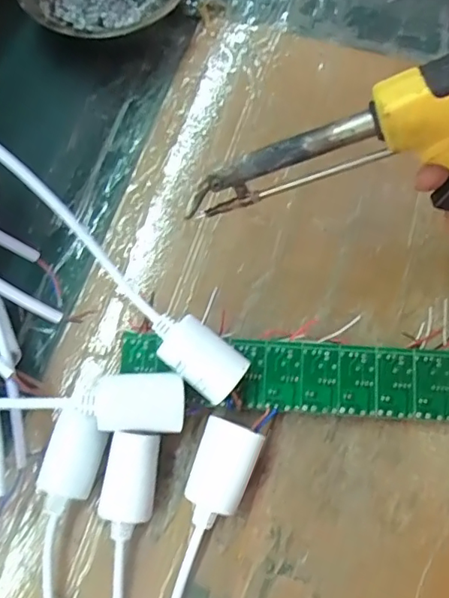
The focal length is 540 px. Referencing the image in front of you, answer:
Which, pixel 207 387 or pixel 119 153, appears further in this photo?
pixel 119 153

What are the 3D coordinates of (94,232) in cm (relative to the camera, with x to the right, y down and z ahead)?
(-8.6, -4.4, 36.1)

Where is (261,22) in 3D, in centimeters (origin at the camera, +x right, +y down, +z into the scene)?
(2.8, -21.0, 40.7)

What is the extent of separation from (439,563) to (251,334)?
158 millimetres

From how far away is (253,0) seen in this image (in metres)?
0.42

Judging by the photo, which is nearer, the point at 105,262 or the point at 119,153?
the point at 105,262

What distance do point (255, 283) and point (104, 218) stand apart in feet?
0.36

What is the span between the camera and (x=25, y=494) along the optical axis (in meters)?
0.31

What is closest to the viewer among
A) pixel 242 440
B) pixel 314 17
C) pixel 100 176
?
pixel 242 440

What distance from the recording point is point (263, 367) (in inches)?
12.14

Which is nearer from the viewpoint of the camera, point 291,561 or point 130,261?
point 291,561

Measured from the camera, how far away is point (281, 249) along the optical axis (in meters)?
0.34

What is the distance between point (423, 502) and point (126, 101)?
12.79 inches

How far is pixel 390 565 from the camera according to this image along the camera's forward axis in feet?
0.96

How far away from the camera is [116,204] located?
36.5 centimetres

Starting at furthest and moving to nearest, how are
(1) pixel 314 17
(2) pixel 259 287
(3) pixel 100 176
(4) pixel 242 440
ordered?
(1) pixel 314 17 → (3) pixel 100 176 → (2) pixel 259 287 → (4) pixel 242 440

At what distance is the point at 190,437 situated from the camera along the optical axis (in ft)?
1.02

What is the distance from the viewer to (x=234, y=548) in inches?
11.52

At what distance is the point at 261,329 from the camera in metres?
0.33

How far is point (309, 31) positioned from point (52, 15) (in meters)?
0.19

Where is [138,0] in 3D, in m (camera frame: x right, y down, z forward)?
(-0.065, -0.226, 0.404)

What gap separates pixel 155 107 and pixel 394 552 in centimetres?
31.9

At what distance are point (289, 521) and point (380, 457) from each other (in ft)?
0.20
